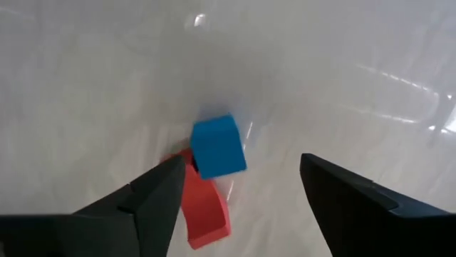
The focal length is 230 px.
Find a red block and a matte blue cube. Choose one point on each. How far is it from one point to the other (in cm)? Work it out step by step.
Red block: pixel (204, 210), depth ≈ 15.8 cm
Matte blue cube: pixel (218, 145), depth ≈ 13.7 cm
Offset in the image plane ≈ 4.7 cm
Depth offset = 15.8 − 13.7 = 2.1 cm
Straight-line distance = √(offset in the image plane² + depth offset²) = √(4.7² + 2.1²) = 5.1 cm
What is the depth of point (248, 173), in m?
0.18
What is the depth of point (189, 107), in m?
0.16
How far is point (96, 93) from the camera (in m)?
0.15
